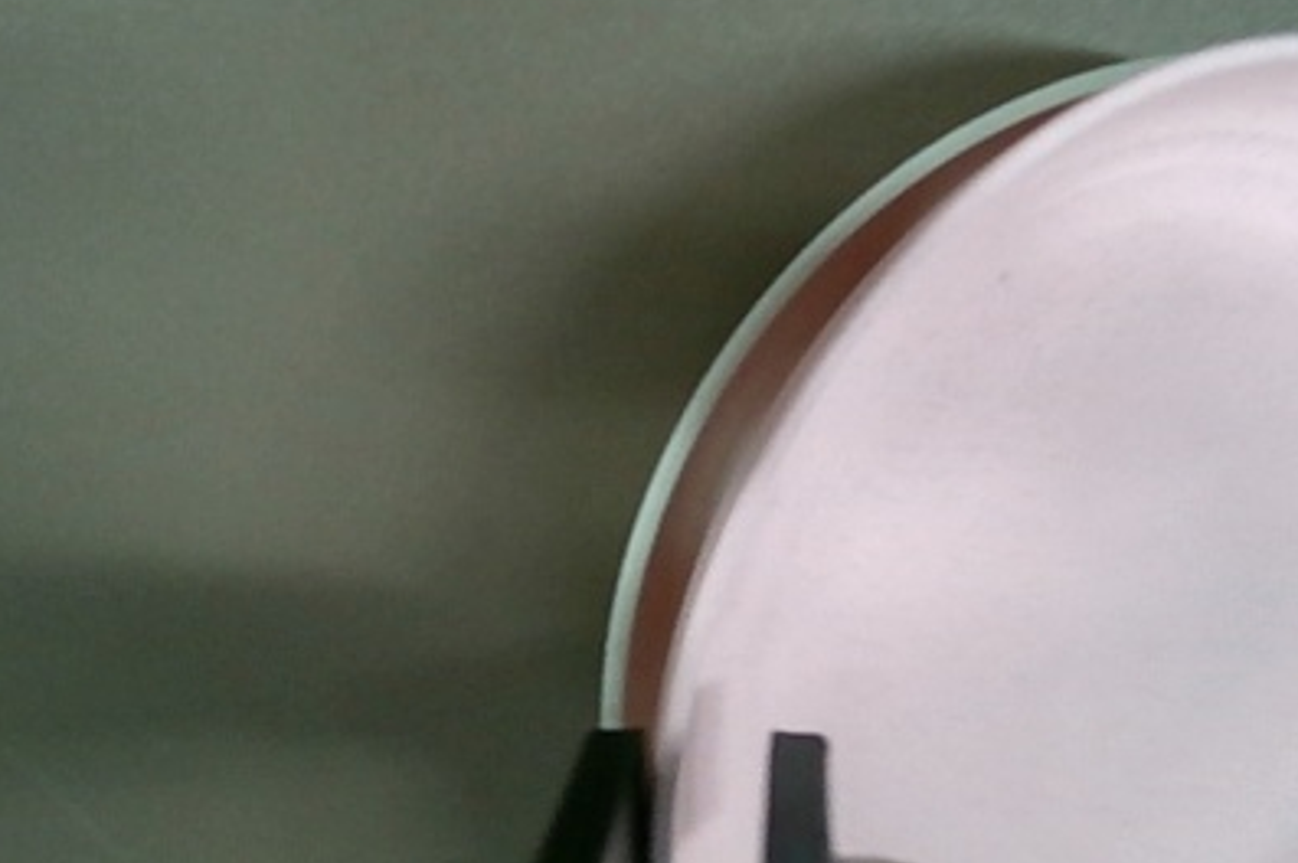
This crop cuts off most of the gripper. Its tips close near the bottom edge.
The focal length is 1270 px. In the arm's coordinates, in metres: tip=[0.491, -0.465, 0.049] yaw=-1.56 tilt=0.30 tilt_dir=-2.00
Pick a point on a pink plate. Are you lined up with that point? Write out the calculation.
Pink plate: pixel (1178, 482)
Going straight down, the gripper lands at: (685, 807)
Error right in the picture ~ 0.087 m
Error up in the picture ~ 0.034 m
Picture right, in the arm's axes = (cos(yaw), sin(yaw)) = (cos(-1.56), sin(-1.56)) = (0.011, -1.000)
Picture up, in the arm's axes = (-sin(yaw), cos(yaw)) = (1.000, 0.011)
Move = error right * picture right + error up * picture up = 0.087 * (0.011, -1.000) + 0.034 * (1.000, 0.011) = (0.035, -0.087) m
Target = tip + move = (0.491, -0.465) + (0.035, -0.087) = (0.526, -0.552) m
Length of the move = sqrt(0.035**2 + (-0.087)**2) = 0.094 m
Lined up (within 0.02 m)? 0.094 >= 0.02, so no
